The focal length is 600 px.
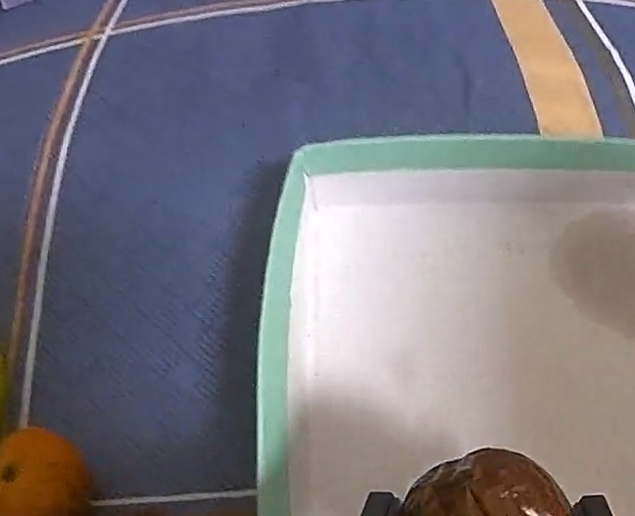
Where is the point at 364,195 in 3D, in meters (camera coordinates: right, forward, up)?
(0.015, 0.197, 0.020)

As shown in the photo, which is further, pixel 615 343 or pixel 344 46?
pixel 344 46

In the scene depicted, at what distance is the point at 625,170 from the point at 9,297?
226mm

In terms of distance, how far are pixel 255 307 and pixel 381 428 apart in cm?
5.6

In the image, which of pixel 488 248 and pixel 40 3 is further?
pixel 40 3

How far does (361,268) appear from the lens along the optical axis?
192 millimetres

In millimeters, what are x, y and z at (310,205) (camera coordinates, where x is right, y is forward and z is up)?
(-3, 195, 17)

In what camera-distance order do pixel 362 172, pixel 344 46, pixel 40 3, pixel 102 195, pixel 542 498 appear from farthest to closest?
pixel 40 3
pixel 344 46
pixel 102 195
pixel 362 172
pixel 542 498

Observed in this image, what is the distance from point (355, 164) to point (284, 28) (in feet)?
0.366

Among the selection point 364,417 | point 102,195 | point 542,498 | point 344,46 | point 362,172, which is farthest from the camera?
point 344,46

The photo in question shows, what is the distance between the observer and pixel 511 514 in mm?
90

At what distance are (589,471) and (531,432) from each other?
20 mm

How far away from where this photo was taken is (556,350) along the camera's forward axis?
0.556 feet

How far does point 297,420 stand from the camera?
16.4cm

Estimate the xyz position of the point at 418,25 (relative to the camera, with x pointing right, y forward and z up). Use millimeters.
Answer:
(40, 254, 105)

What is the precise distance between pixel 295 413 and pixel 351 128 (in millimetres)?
109

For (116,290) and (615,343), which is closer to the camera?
(615,343)

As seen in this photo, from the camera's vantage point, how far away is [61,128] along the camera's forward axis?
0.249 meters

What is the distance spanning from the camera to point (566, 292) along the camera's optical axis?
0.179m

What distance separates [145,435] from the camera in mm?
174

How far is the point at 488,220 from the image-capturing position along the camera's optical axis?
0.641 ft

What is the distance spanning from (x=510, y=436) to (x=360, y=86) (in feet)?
0.481

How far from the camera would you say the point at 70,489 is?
0.150 metres
